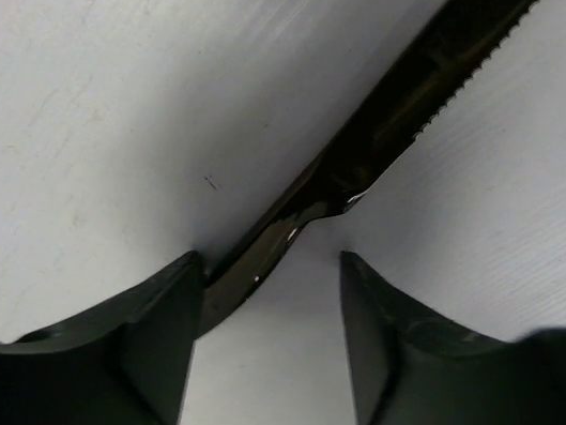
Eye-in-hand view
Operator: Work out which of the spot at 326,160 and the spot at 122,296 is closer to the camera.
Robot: Looks like the spot at 122,296.
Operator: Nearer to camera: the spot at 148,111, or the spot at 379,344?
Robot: The nearer one is the spot at 379,344.
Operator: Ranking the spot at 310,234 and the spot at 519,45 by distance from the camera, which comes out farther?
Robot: Looks like the spot at 310,234.
